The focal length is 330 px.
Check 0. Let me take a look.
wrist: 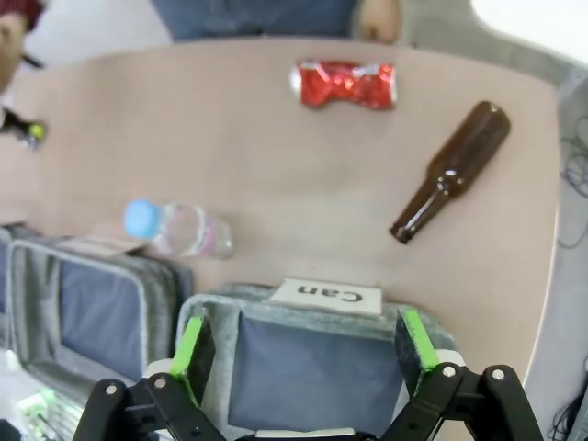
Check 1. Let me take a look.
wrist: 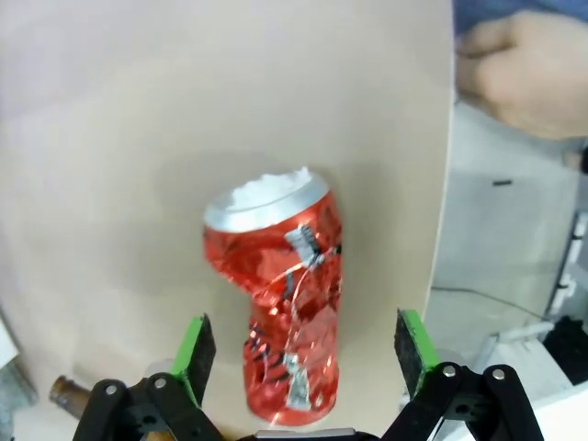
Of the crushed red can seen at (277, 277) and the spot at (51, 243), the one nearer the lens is the crushed red can seen at (277, 277).
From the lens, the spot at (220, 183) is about 0.16 m away.
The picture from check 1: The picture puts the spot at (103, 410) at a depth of 0.07 m.
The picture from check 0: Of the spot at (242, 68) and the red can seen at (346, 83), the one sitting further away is the spot at (242, 68).
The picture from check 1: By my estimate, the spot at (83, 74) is 0.14 m from the camera.
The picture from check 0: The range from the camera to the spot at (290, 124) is 0.42 m.
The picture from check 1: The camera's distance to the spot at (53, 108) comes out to 0.14 m.
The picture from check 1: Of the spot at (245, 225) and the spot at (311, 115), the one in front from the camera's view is the spot at (245, 225).
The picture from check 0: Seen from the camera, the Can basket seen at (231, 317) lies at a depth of 0.39 m.
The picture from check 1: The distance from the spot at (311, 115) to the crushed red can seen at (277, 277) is 0.07 m.
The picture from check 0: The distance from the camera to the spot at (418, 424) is 0.07 m.
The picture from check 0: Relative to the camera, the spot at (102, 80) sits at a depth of 0.51 m.
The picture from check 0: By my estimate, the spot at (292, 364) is 0.38 m from the camera.
